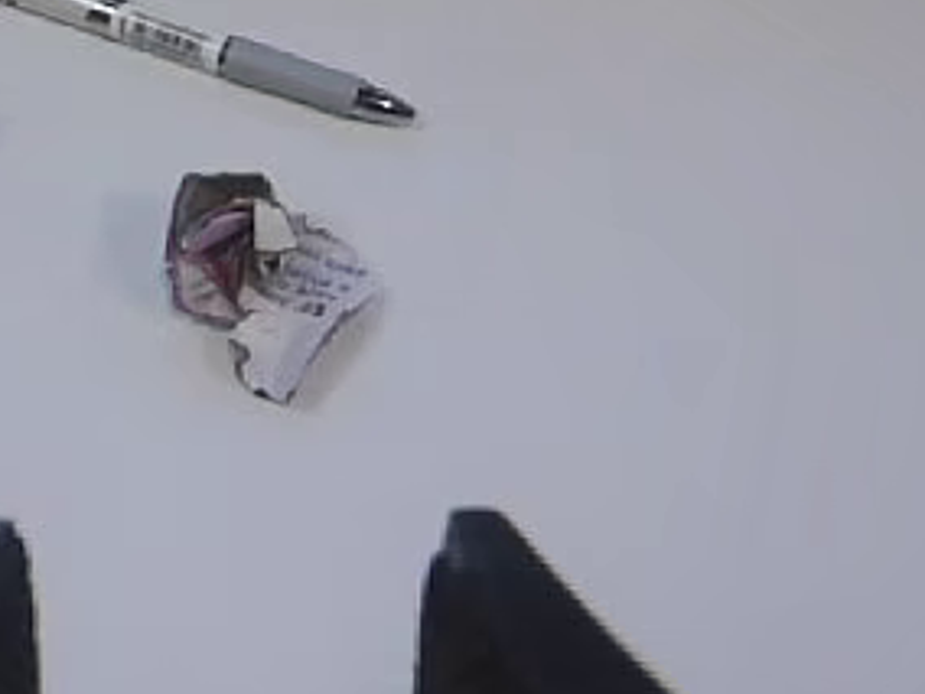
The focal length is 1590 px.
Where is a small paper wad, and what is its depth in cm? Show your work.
Pixel: (262, 272)
Edge pixels: (173, 213), (326, 339)
Span in pixels = √((326 − 173)² + (339 − 213)²) = 198 px
Actual span ≈ 4.8 cm
Depth = focal length × actual span / span in pixels = 1590 × 4.8 / 198 = 38.5 cm
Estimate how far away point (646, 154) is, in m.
0.430
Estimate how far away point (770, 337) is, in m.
0.394
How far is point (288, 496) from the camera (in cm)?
36.8
